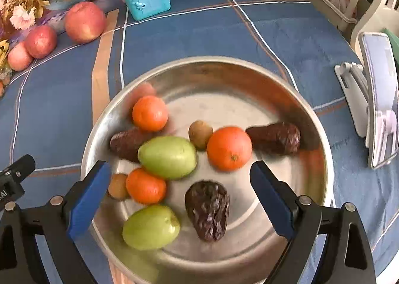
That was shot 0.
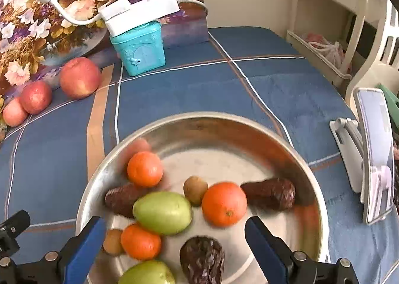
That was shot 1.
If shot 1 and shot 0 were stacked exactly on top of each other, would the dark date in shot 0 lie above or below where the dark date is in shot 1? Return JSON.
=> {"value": "above"}
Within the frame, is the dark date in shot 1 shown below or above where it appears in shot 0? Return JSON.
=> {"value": "below"}
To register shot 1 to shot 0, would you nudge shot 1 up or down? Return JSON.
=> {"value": "up"}
